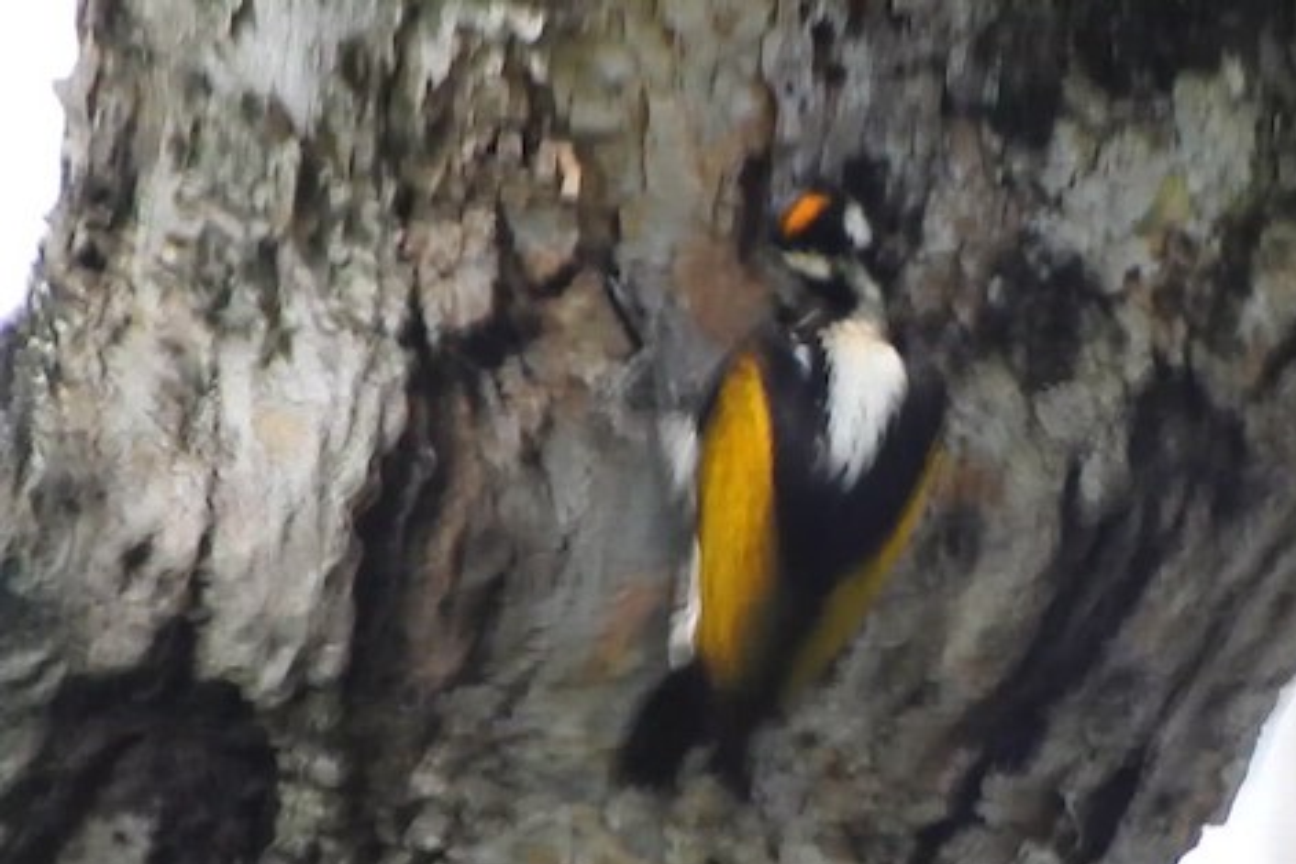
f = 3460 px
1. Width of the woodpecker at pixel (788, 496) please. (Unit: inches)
Something like 4.5 inches.
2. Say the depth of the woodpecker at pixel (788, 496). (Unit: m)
Estimated at 1.613 meters.
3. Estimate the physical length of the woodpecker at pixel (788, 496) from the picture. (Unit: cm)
Best guess, 26.0 centimeters.
